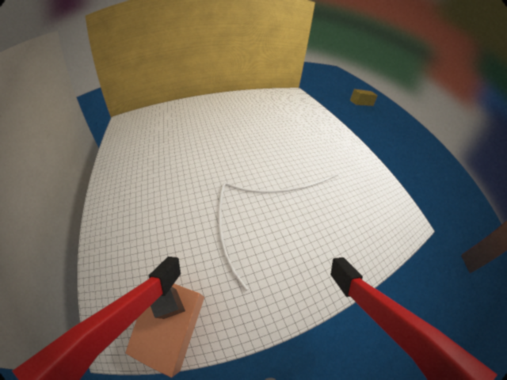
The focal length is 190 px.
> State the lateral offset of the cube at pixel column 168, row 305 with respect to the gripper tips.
left 9.1 cm
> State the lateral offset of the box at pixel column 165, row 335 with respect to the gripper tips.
left 10.3 cm
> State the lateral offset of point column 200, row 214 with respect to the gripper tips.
left 9.5 cm
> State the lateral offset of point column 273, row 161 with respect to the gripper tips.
right 3.8 cm
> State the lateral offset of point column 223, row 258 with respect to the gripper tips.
left 4.9 cm
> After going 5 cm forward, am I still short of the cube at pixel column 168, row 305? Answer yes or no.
no
